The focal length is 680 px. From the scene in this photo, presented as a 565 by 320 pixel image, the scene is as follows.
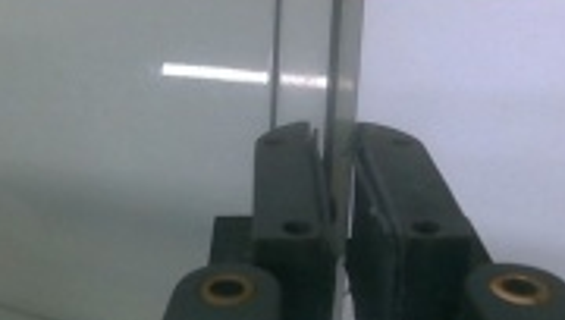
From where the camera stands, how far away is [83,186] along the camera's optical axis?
0.530 feet

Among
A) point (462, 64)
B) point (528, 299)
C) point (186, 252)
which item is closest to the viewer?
point (528, 299)

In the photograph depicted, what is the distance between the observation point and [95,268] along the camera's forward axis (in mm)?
162

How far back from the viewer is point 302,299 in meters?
0.078

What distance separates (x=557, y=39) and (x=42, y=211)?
16.1 centimetres

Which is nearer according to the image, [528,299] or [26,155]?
[528,299]

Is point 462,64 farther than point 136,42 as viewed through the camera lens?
Yes

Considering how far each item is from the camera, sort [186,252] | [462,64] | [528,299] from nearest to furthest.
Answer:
[528,299], [186,252], [462,64]

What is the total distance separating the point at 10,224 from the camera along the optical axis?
16.8 centimetres

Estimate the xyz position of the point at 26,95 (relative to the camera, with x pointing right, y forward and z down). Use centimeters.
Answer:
(-6.2, 16.4, -1.6)

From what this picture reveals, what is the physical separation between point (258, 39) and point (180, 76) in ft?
0.065

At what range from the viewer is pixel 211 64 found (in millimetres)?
146

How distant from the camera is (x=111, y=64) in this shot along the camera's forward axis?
15.6 cm

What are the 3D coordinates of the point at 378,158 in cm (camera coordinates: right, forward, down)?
(1.3, 9.5, 0.0)

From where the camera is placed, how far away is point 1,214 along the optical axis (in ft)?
0.554

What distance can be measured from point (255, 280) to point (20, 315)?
0.119m

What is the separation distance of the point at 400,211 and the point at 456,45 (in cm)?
15.5

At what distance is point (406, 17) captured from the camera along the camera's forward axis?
0.236m

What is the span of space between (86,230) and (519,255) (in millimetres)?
106

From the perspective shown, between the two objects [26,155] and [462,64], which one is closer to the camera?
[26,155]

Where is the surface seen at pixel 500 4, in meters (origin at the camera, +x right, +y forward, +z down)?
(0.074, 0.230, -0.053)

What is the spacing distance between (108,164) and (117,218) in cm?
1.3

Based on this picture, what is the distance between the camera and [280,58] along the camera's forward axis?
0.465ft
